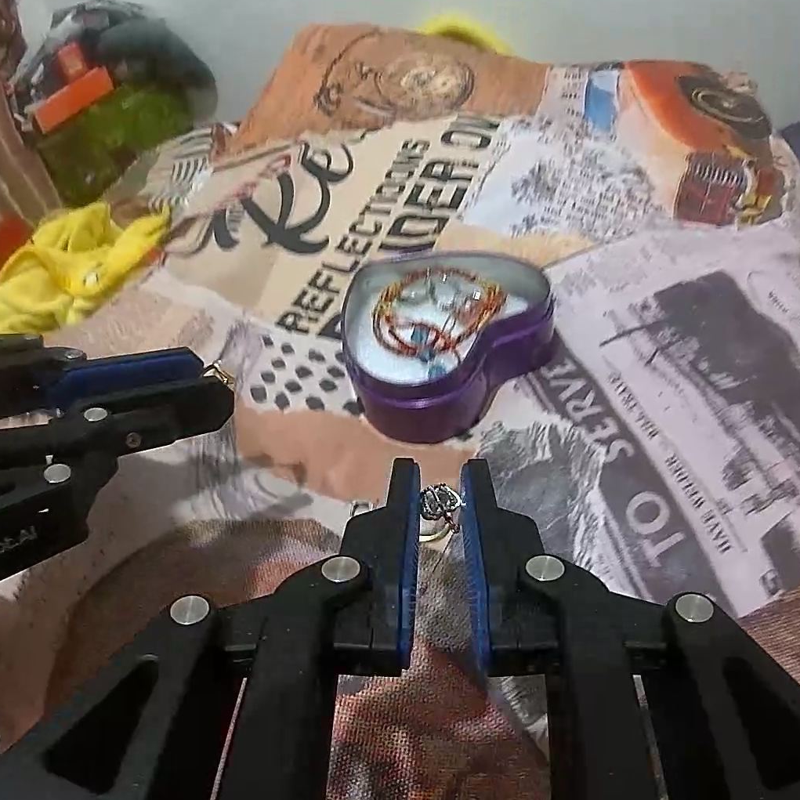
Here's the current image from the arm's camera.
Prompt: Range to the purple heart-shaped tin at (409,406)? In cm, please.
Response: It's about 18.5 cm away.

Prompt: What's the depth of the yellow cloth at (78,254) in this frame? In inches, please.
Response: About 21.1 in from the camera.

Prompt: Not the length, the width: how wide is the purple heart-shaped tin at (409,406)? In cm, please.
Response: I'd put it at 9.3 cm.

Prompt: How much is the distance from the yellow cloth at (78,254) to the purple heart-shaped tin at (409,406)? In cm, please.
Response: Best guess: 62.0 cm.

